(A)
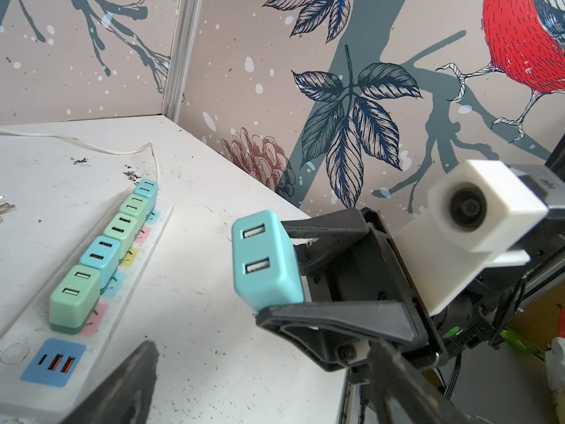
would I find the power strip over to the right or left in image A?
left
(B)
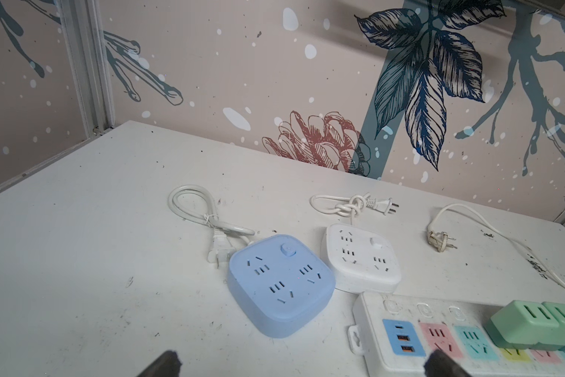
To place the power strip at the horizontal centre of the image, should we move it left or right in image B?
left
